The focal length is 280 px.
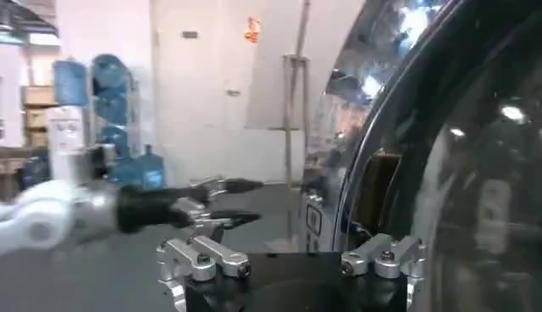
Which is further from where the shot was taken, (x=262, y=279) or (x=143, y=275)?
(x=143, y=275)

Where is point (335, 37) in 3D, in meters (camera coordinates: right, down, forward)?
(0.329, -0.659, 1.492)

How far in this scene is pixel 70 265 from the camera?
1414mm

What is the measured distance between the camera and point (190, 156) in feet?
12.234

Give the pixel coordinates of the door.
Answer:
(441, 127)

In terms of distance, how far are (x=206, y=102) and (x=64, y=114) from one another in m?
1.582

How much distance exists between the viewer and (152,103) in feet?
11.866

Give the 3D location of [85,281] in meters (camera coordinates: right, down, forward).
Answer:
(-0.863, 0.544, 1.265)

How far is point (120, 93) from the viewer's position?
3.306 m

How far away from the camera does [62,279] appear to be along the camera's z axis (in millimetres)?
1280

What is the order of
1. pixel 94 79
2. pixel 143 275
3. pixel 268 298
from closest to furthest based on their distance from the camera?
1. pixel 268 298
2. pixel 143 275
3. pixel 94 79

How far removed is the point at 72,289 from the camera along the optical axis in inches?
47.25

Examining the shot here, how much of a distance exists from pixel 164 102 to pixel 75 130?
1.055m

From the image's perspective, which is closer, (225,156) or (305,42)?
(305,42)

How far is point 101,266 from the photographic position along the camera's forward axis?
140.8 centimetres

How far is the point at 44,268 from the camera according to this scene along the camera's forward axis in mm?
1379

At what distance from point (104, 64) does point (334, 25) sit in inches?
115.00

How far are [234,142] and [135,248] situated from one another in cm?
237.6
